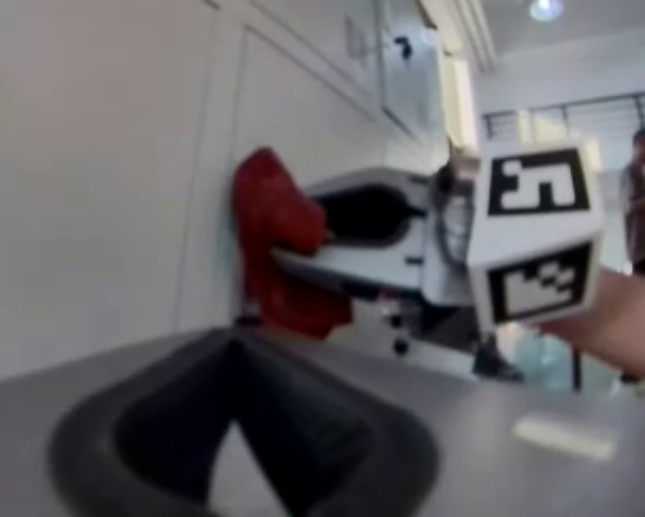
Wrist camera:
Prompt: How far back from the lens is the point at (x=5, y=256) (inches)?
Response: 4.3 inches

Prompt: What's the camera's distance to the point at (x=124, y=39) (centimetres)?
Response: 13.7 centimetres

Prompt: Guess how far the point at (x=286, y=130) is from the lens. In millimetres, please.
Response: 276 millimetres

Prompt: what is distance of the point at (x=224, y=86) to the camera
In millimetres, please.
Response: 209 millimetres

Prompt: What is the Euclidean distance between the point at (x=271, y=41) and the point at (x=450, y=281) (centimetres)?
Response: 24.5 centimetres

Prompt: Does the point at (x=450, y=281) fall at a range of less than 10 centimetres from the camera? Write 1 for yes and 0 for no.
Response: 0

